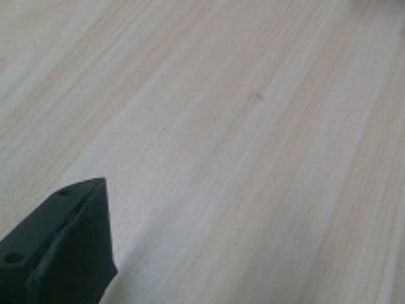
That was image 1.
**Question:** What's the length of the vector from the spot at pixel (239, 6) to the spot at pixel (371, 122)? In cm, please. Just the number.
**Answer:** 7.9

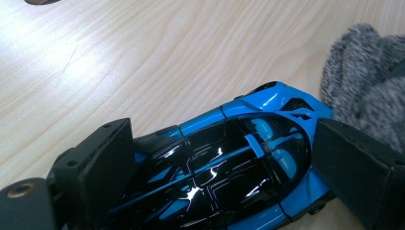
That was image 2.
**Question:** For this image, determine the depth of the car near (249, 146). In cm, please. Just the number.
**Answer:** 8.5

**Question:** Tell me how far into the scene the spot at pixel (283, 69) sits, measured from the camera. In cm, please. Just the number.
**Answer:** 16.3

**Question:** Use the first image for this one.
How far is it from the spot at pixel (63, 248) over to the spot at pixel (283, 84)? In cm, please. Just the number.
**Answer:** 11.9

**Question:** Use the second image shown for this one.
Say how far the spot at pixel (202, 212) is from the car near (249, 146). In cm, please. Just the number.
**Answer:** 3.1

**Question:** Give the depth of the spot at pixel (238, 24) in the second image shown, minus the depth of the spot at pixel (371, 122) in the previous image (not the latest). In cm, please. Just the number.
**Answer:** 3.1

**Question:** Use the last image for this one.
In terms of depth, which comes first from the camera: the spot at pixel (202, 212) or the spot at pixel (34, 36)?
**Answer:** spot at pixel (202, 212)

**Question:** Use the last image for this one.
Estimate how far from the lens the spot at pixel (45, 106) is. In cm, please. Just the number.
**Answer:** 14.7

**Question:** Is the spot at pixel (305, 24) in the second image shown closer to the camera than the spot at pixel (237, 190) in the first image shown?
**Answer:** nope

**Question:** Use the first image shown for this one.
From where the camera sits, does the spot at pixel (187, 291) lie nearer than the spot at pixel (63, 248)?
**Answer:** nope

